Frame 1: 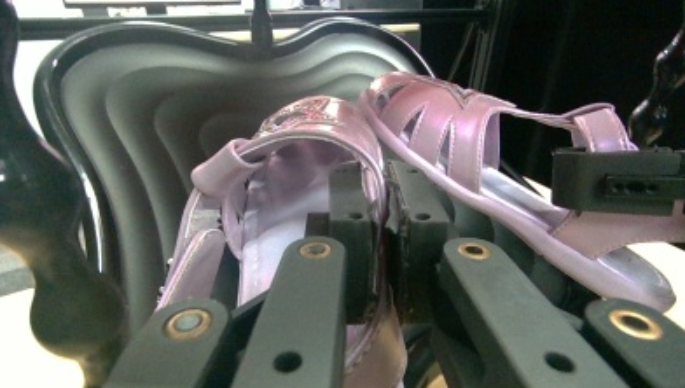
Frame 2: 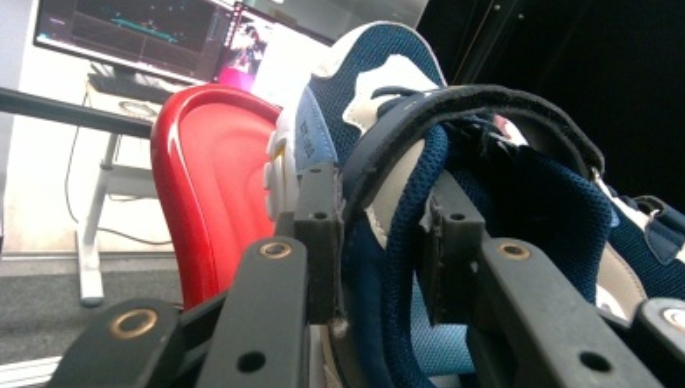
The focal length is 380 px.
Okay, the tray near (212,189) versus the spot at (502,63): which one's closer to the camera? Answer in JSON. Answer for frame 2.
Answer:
{"answer": "tray near (212,189)"}
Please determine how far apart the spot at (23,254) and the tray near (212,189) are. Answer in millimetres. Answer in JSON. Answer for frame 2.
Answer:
{"answer_mm": 1687}
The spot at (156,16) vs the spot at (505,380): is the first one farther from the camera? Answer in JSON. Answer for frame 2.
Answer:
{"answer": true}
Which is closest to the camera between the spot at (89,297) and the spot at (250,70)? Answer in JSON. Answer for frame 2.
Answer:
{"answer": "spot at (89,297)"}
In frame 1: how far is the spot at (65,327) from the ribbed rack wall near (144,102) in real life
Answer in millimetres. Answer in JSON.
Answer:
{"answer_mm": 191}
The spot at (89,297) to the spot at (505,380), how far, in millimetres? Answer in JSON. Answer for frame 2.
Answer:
{"answer_mm": 1640}
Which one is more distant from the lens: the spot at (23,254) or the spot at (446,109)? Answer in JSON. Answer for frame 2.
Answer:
{"answer": "spot at (23,254)"}
